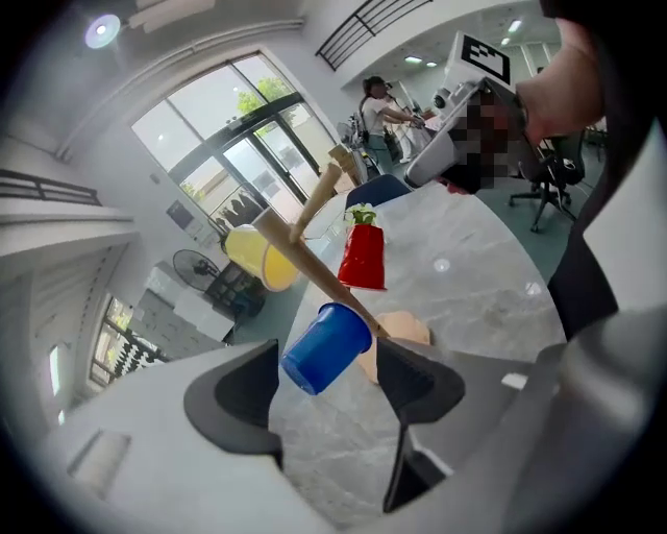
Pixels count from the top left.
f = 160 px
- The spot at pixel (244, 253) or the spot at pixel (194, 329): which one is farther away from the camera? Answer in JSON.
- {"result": "spot at pixel (194, 329)"}
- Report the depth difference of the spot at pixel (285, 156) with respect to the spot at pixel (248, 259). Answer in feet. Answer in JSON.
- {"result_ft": 9.7}
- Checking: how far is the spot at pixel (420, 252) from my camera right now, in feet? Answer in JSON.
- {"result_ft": 1.3}
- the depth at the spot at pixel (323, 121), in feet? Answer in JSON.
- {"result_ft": 10.6}
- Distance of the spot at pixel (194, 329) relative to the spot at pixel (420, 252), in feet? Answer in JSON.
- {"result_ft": 10.8}
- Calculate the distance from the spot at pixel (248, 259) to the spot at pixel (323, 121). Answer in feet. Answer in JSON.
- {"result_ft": 15.7}
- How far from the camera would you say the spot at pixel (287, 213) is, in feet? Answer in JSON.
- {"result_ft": 11.2}
